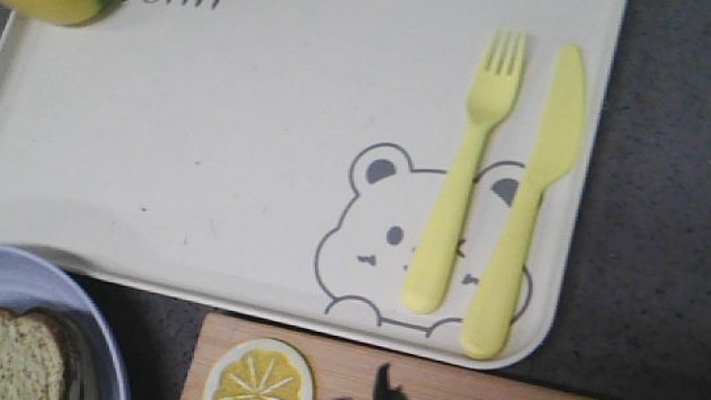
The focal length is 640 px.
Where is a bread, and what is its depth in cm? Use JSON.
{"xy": [13, 392], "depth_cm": 32.0}
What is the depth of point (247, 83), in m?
0.387
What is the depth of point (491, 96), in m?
0.344
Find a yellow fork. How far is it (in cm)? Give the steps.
Position in the image: (495, 88)
Opposite edges: (418, 312), (513, 33)
Size in the image = √((513 - 418)² + (312 - 33)²) = 295 px
Real size ≈ 16.0 cm
Depth = focal length × real size / size in the image = 640 × 16.0 / 295 = 34.7 cm
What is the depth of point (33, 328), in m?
0.329
